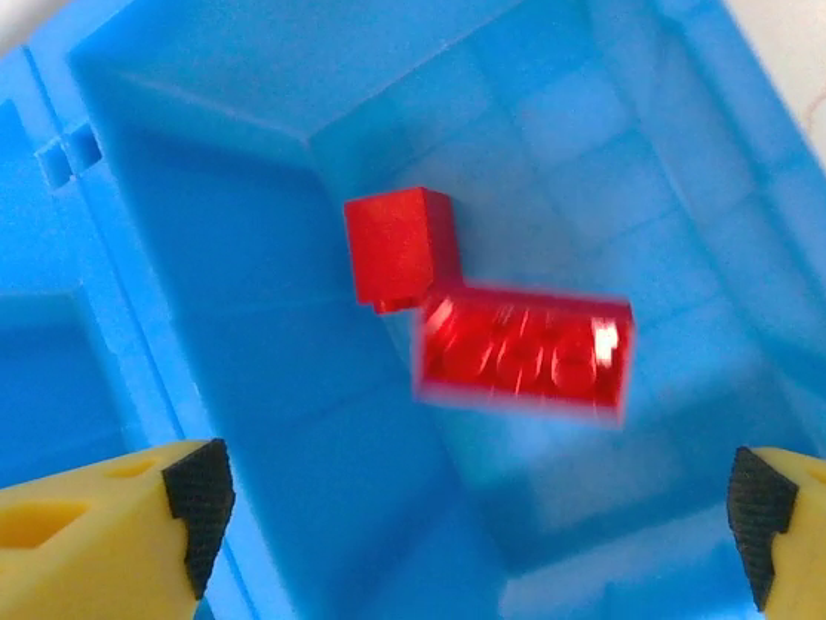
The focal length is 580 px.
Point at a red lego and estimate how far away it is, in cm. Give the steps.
Pixel: (404, 245)
Edges: (395, 192), (413, 306)
Size in pixels = √((413 − 395)² + (306 − 192)²) = 115 px
Real size ≈ 4.1 cm
Depth = focal length × real size / size in pixels = 580 × 4.1 / 115 = 20.7 cm
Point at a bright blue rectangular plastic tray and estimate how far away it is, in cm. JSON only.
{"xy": [542, 64], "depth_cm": 22.3}
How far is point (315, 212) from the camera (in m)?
0.229
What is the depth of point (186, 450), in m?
0.086
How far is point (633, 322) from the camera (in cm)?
21.5
